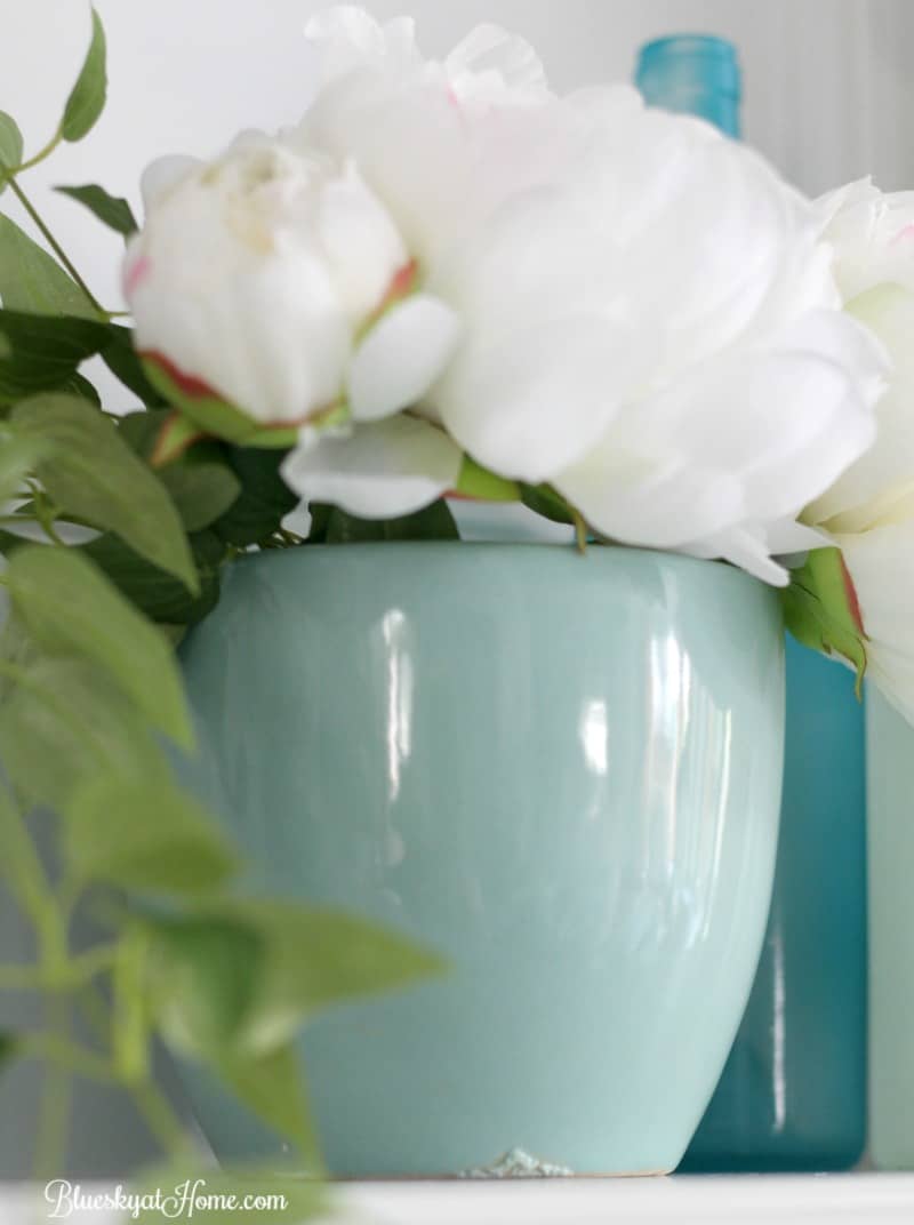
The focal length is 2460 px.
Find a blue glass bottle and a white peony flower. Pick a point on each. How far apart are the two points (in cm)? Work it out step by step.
Blue glass bottle: at (817, 850), depth ≈ 75.4 cm
White peony flower: at (606, 296), depth ≈ 50.7 cm
Gap across the image ≈ 16.0 cm
Depth gap = 75.4 − 50.7 = 24.7 cm
Distance = √(gap across the image² + depth gap²) = √(16.0² + 24.7²) = 29.4 cm
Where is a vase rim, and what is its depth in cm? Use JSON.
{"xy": [511, 547], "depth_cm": 56.7}
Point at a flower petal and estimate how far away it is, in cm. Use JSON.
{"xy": [376, 469], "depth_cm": 51.8}
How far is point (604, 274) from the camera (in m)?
0.51
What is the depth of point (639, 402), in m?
0.52
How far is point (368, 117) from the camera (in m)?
0.54
